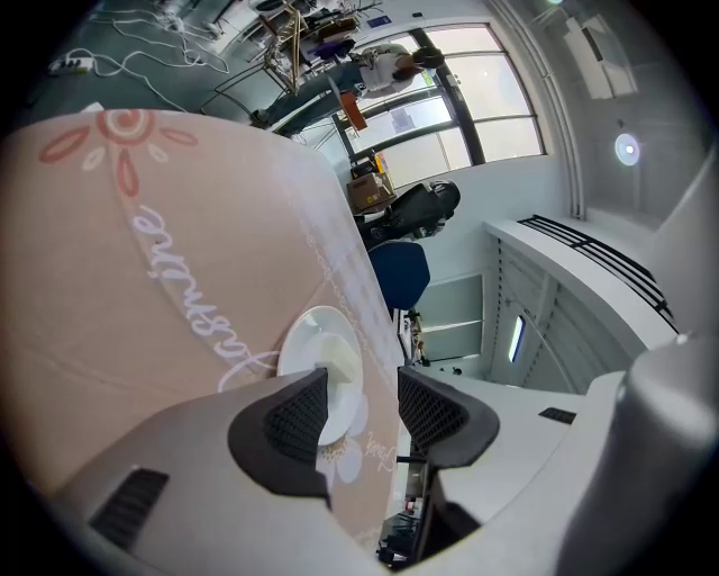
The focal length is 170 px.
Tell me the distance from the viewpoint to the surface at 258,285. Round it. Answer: I'd estimate 13 centimeters.
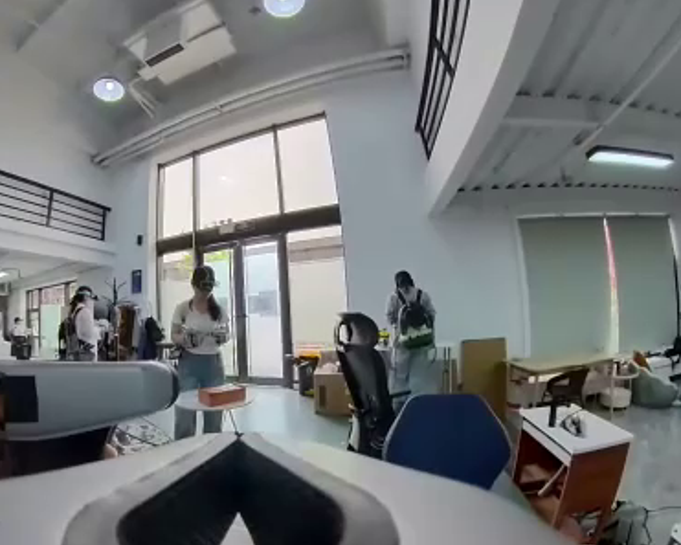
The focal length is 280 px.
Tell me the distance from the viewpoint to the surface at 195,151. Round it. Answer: I'd estimate 453 centimeters.
